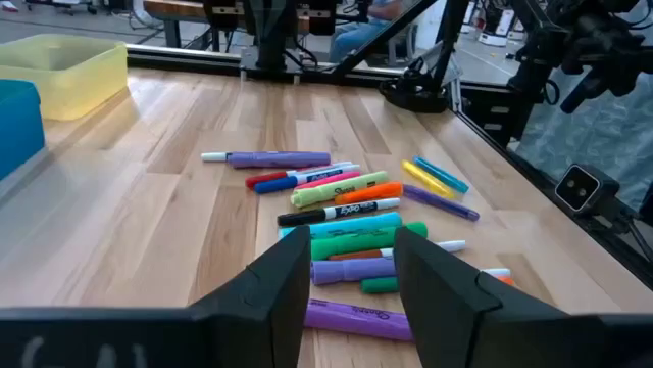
### If a tool sits on the left side of the yellow marker located at (436, 185) in the camera's view and pushes it sideways, will the yellow marker located at (436, 185) move away from the gripper?
yes

### Copying the photo's arrangement of the purple marker located at (330, 316) and the yellow marker located at (436, 185) onto a shelf, which side would the yellow marker located at (436, 185) occupy, right or left?
right

### If you slide a card upward over the picture from the bottom, which of the purple marker located at (330, 316) or the yellow marker located at (436, 185) disappears sooner?
the purple marker

### With the camera turning rightward, would whatever is at the centre of the current view leave the shot earlier or later than the blue bin located at (21, 124)?
later

### If someone blew on the blue bin located at (21, 124) from the side facing the middle of the photo, which way would it drift in the image, left or right?
left

